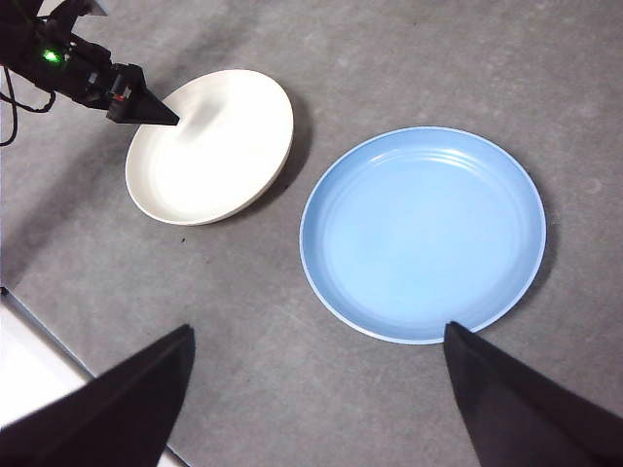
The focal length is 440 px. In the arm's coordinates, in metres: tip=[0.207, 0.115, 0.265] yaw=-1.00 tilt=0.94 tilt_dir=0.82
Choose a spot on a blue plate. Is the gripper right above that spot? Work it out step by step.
Blue plate: pixel (422, 226)
Going straight down, the gripper lands at: (423, 432)
Gap right in the image: about 0.019 m
Gap up in the image: about 0.163 m
Image right, in the arm's axes = (cos(yaw), sin(yaw)) = (cos(-1.00), sin(-1.00)) = (0.540, -0.841)
Image up, in the arm's axes = (-sin(yaw), cos(yaw)) = (0.841, 0.540)
Move = gap right * image right + gap up * image up = 0.019 * (0.540, -0.841) + 0.163 * (0.841, 0.540) = (0.147, 0.072) m
Goal = tip + move = (0.207, 0.115) + (0.147, 0.072) = (0.354, 0.187) m
Length of the move = sqrt(0.147^2 + 0.072^2) = 0.164 m
Lined up (within 0.02 m)? 0.164 >= 0.02, so no
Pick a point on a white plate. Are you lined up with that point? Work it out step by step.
White plate: pixel (198, 170)
Going straight down, the gripper lands at: (423, 432)
Gap right in the image: about -0.215 m
Gap up in the image: about 0.269 m
Image right, in the arm's axes = (cos(yaw), sin(yaw)) = (cos(-1.00), sin(-1.00)) = (0.540, -0.841)
Image up, in the arm's axes = (-sin(yaw), cos(yaw)) = (0.841, 0.540)
Move = gap right * image right + gap up * image up = -0.215 * (0.540, -0.841) + 0.269 * (0.841, 0.540) = (0.110, 0.326) m
Goal = tip + move = (0.207, 0.115) + (0.110, 0.326) = (0.317, 0.441) m
Length of the move = sqrt(0.110^2 + 0.326^2) = 0.344 m
Lined up (within 0.02 m)? 0.344 >= 0.02, so no
